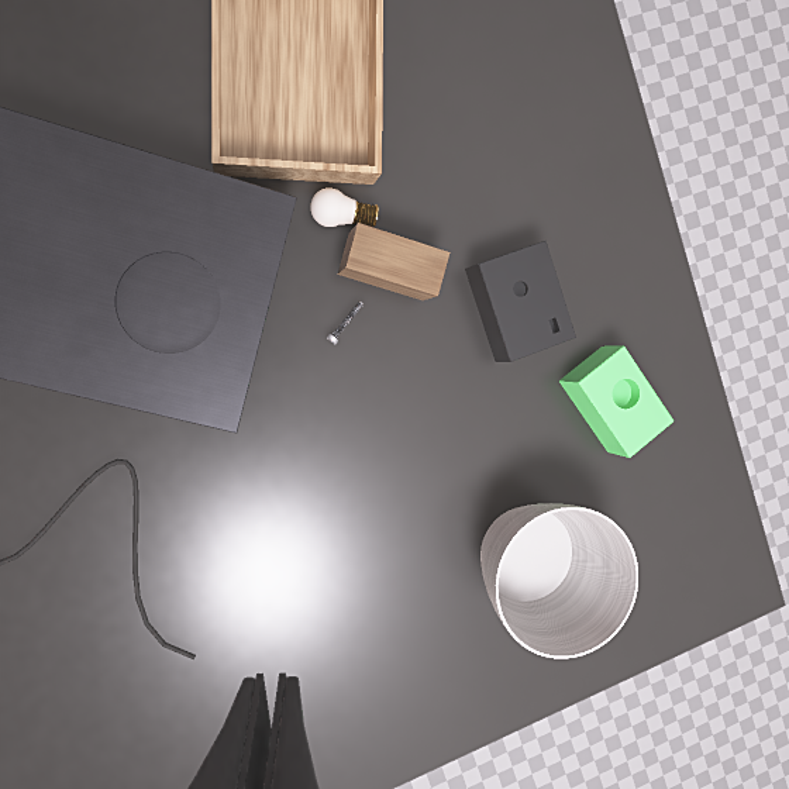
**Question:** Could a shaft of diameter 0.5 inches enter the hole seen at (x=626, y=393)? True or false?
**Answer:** true

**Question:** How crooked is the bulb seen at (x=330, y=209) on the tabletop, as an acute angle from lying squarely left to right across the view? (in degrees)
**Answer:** 8°

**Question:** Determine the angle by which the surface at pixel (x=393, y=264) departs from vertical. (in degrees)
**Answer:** 90°

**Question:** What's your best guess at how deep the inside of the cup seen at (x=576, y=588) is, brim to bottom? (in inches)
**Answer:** 2.4 inches

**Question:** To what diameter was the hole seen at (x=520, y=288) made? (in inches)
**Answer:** 0.4 inches

